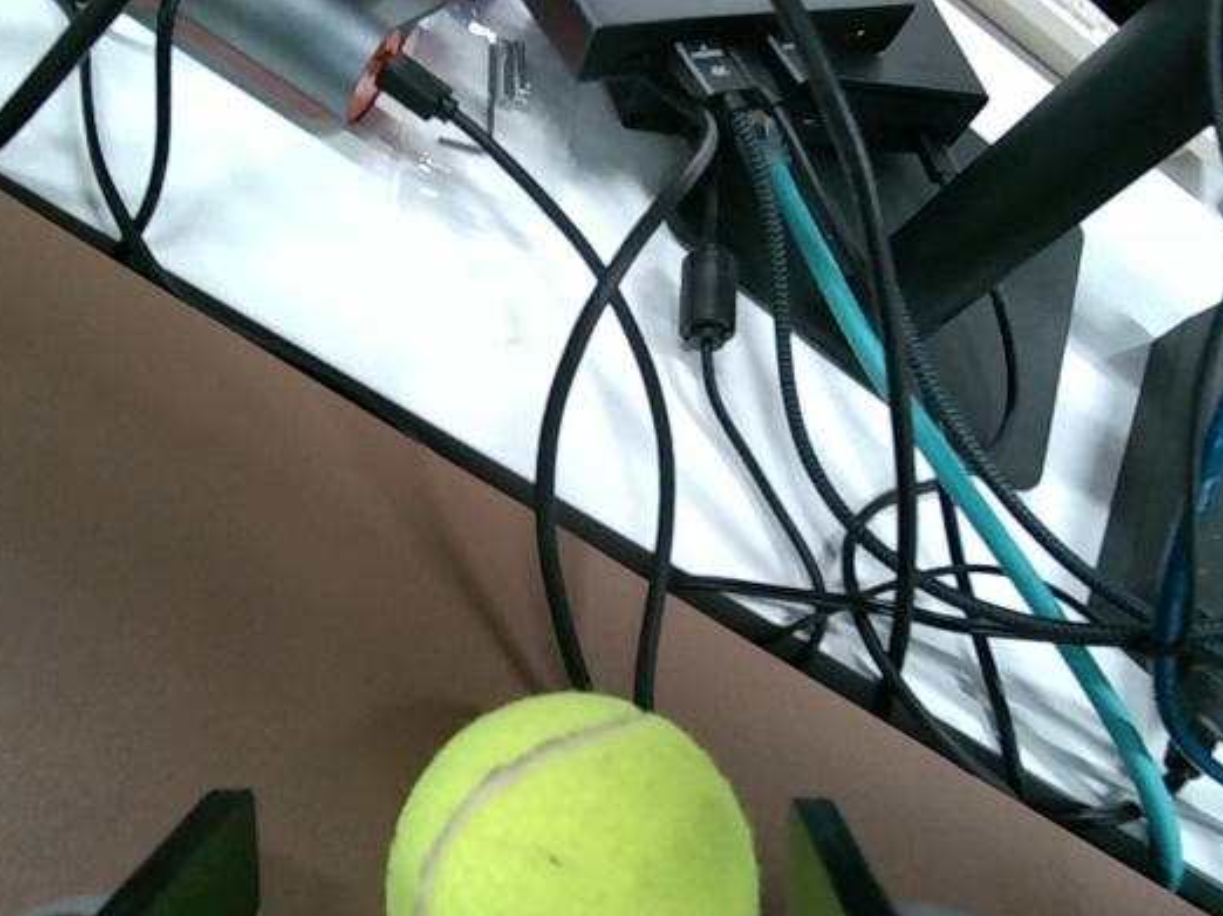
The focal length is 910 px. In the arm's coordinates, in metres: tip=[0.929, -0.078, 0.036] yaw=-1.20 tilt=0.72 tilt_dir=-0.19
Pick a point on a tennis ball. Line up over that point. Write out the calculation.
Tennis ball: pixel (575, 882)
Spot straight below the gripper: (529, 818)
Error right in the picture ≈ -0.003 m
Error up in the picture ≈ -0.013 m
Picture right, in the arm's axes = (cos(yaw), sin(yaw)) = (cos(-1.20), sin(-1.20)) = (0.362, -0.932)
Picture up, in the arm's axes = (-sin(yaw), cos(yaw)) = (0.932, 0.362)
Move = error right · picture right + error up · picture up = -0.003 · (0.362, -0.932) + (-0.013) · (0.932, 0.362) = (-0.013, -0.002) m
New position = tip + move = (0.929, -0.078) + (-0.013, -0.002) = (0.916, -0.080) m
Distance to move = √((-0.013)² + (-0.002)²) = 0.013 m
Lined up before moving (within 0.02 m)? 0.013 < 0.02, so yes
